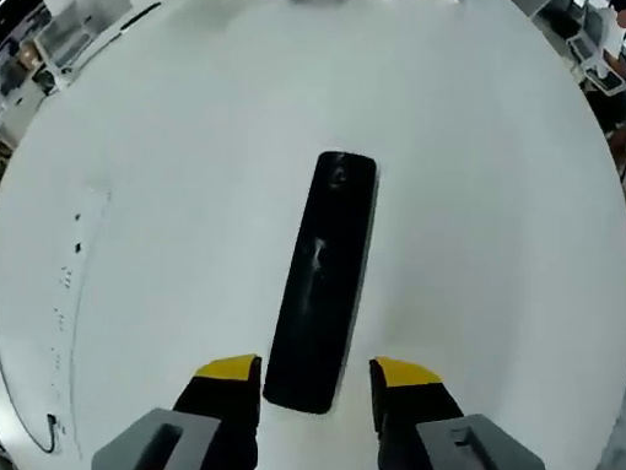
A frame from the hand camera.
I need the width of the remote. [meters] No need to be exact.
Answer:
0.04 meters
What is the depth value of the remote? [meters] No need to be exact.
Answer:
0.14 meters
